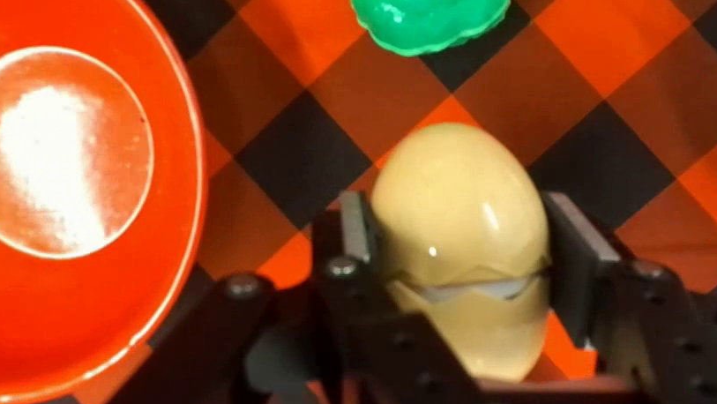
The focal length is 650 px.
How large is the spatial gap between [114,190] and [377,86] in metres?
0.114

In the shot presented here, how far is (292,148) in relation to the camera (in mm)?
253

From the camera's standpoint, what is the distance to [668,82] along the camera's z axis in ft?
0.789

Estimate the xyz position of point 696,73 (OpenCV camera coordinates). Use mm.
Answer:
(123, -47, 239)

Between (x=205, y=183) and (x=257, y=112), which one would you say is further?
(x=257, y=112)

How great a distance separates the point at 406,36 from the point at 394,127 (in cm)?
4.7

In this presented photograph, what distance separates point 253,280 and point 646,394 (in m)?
0.066

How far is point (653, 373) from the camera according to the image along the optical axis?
0.096 meters

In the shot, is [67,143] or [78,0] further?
[67,143]

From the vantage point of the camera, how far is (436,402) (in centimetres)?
8.8

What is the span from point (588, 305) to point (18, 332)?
206 mm

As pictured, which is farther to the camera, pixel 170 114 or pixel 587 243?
pixel 170 114

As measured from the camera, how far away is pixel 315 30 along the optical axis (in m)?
0.246

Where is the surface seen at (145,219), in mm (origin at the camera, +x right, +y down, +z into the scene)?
(-84, 7, 253)

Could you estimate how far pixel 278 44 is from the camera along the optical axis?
0.812 ft

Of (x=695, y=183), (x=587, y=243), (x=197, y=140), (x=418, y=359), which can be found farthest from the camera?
(x=695, y=183)

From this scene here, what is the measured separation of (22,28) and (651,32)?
239mm

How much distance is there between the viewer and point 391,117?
0.249 meters

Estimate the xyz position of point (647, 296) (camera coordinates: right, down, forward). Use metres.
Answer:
(0.052, 0.017, 0.121)

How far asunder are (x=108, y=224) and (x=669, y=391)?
22.3 cm

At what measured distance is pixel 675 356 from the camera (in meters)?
0.099

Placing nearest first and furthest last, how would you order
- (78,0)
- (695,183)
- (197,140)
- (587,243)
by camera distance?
(587,243)
(197,140)
(78,0)
(695,183)

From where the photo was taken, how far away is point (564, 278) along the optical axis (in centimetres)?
15.3
